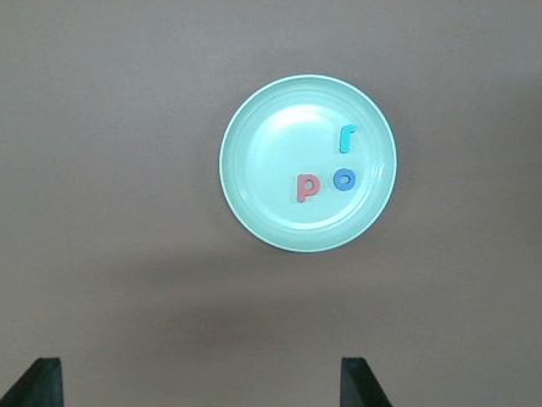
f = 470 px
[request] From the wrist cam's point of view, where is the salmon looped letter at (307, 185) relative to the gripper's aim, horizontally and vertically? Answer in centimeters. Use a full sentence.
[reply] Before approaching the salmon looped letter at (307, 185), the arm must first move 9.6 cm to the right and 3.2 cm up.
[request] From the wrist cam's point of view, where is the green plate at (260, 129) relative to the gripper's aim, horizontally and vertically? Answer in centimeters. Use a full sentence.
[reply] Before approaching the green plate at (260, 129), the arm must first move 4.1 cm to the right and 9.7 cm up.
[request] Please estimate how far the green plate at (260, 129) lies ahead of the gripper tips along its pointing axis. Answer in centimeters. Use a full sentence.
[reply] In the gripper's forward direction, the gap from the tips to the green plate at (260, 129) measures 38.7 cm.
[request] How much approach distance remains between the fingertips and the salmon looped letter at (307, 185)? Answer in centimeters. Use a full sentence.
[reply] The forward distance from the fingertips along the approach axis to the salmon looped letter at (307, 185) is 38.8 cm.
